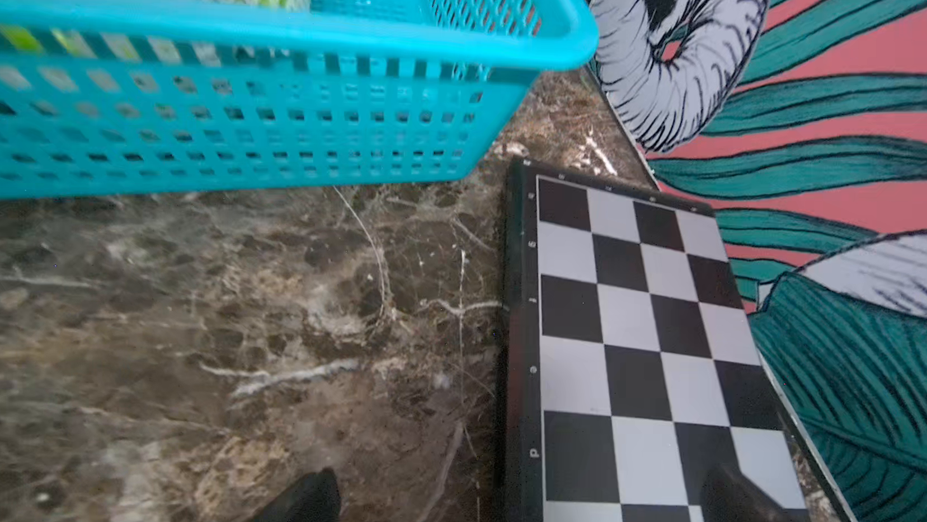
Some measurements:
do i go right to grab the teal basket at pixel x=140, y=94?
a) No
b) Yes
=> a) No
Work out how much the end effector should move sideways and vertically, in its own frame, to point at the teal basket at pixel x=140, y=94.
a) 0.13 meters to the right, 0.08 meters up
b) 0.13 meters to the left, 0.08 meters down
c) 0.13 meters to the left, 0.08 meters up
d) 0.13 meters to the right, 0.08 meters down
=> c) 0.13 meters to the left, 0.08 meters up
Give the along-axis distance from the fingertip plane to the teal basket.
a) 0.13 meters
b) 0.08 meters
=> b) 0.08 meters
